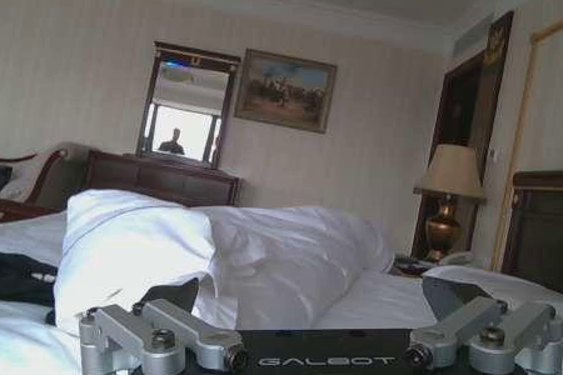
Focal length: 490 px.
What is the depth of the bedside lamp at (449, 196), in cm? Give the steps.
Actual size ≈ 56.2 cm
Edges: (440, 145), (457, 238)
Size in the image = √((457 − 440)² + (238 − 145)²) = 95 px
Distance = focal length × actual size ÷ size in the image = 490 × 56.2 ÷ 95 = 289.9 cm
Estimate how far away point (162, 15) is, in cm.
426.4
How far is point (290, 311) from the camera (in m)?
0.99
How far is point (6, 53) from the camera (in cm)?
422.9
